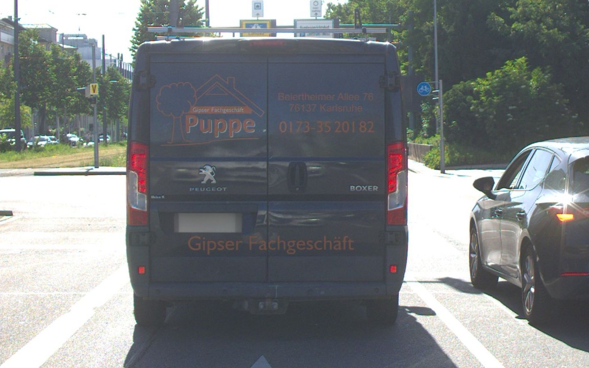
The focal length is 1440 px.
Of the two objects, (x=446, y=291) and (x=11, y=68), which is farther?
(x=11, y=68)

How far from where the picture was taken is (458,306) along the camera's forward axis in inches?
488

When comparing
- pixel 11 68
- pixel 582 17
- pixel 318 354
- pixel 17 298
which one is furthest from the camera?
pixel 11 68

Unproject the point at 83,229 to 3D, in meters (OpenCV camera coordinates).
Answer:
(-3.22, 0.69, 22.06)

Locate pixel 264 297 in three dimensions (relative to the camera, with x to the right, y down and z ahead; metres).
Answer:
(-0.21, 0.79, 10.13)

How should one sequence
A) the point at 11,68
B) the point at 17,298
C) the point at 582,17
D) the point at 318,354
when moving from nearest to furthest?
the point at 318,354
the point at 17,298
the point at 582,17
the point at 11,68

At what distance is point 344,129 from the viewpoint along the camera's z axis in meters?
10.2

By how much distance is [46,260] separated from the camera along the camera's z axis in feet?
55.6

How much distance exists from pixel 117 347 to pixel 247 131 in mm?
1754

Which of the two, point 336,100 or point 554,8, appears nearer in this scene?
point 336,100

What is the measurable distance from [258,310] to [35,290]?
13.7ft

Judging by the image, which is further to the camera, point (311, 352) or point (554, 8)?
point (554, 8)

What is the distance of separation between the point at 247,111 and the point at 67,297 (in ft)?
12.2

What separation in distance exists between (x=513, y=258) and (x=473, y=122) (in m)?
46.9

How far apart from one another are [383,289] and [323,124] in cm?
124

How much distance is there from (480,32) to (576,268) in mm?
54213

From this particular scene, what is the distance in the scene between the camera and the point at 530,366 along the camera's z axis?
368 inches

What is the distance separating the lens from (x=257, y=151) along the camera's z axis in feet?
33.5

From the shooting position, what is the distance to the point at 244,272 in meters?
10.2

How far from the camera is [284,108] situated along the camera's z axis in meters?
10.1

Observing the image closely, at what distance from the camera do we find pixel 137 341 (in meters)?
10.4

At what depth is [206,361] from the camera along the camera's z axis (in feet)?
31.0

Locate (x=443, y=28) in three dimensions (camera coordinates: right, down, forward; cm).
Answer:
(688, -712, 6616)
